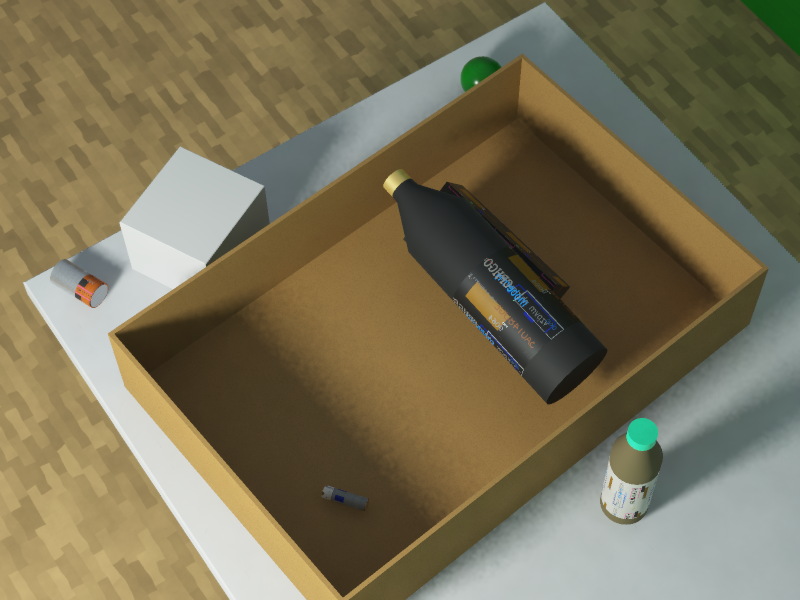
- Estimate how far from the lens the box at pixel [191, 218] is.
- About 182 centimetres from the camera.
- Which has the lower depth value, point [42, 258] or the battery at pixel [79, 283]?
- Should be the battery at pixel [79, 283].
- Say the depth of point [391, 468].
- Looks like 176 centimetres.
- Need depth of the bottle at pixel [496, 289] from the camera.
- The depth is 173 centimetres.
- Which one is deeper in the image, point [115, 531] or point [564, 213]?
- That's point [115, 531].
- Find the distance between point [469, 37] and the camera.
- I'd say 290 centimetres.
